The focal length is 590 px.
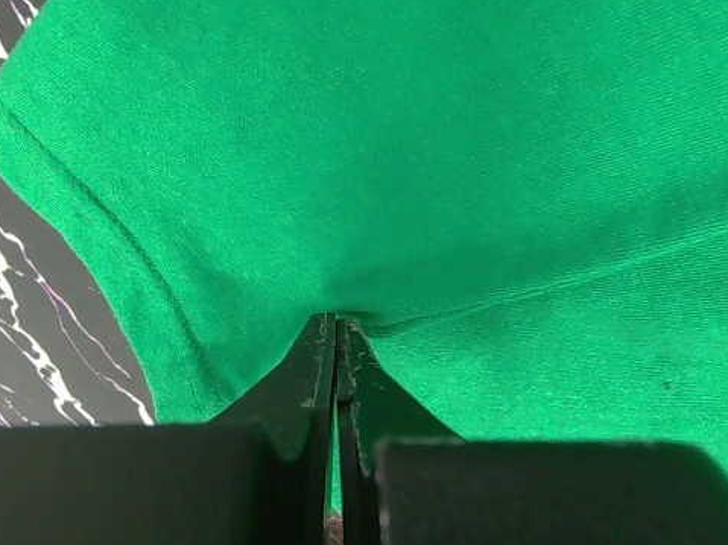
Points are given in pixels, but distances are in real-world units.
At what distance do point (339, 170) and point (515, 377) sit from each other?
0.07 meters

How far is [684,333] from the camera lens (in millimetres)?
121

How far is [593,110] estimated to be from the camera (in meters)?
0.10

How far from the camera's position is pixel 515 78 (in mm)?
103

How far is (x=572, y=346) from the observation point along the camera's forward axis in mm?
134

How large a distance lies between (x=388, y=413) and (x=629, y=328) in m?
0.07

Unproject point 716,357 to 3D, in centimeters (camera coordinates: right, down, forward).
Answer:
(7.1, 1.7, 12.1)

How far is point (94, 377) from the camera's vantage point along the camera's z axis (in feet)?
0.77

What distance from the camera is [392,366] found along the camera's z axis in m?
0.16

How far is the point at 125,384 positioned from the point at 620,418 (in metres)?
0.18

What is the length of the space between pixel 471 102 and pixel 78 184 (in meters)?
0.10

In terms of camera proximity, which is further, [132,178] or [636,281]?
[132,178]

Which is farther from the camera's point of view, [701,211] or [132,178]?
[132,178]

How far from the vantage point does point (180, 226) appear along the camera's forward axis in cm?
15.2

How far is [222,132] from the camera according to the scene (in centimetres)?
13.1

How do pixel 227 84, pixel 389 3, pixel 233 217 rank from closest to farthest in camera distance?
pixel 389 3 → pixel 227 84 → pixel 233 217

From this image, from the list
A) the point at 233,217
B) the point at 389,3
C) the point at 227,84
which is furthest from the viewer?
the point at 233,217

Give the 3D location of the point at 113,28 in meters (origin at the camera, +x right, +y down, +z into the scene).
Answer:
(-0.053, -0.052, 0.122)

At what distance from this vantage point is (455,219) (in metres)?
0.12

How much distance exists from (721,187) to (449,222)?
0.05 m

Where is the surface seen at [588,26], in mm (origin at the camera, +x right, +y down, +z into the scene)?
(36, -40, 95)

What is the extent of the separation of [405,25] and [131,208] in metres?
0.09

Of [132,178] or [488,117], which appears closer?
[488,117]
